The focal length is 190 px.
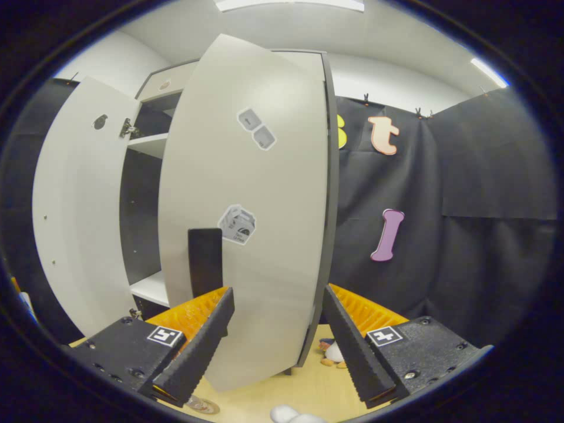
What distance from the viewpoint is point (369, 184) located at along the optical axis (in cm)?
82.0

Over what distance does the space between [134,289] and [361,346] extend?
1.817 ft

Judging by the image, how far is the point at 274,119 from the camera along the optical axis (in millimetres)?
290

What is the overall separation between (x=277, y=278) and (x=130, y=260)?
0.41 m

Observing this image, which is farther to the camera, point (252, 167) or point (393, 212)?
point (393, 212)

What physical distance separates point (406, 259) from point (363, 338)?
38.01 inches

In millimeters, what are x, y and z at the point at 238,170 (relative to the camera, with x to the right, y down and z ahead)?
(-68, -75, 287)

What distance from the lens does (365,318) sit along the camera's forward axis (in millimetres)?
88

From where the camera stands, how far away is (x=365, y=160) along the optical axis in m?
0.82

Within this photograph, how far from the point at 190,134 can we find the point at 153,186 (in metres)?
0.31

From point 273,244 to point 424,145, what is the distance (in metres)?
1.04

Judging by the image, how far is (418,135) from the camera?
2.481ft

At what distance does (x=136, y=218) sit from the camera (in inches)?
15.62

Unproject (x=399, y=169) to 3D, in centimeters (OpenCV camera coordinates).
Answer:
(59.5, -24.3, 79.2)

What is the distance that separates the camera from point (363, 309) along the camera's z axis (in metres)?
0.10

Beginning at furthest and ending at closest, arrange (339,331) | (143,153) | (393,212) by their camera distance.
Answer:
(393,212), (143,153), (339,331)

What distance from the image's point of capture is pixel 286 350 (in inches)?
13.02

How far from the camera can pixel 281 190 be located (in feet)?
0.98

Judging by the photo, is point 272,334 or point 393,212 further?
point 393,212

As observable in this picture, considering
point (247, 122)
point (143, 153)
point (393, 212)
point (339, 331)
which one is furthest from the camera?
point (393, 212)

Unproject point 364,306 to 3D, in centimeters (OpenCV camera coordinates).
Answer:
(5.5, 7.0, 10.0)

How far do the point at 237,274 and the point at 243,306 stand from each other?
81 millimetres
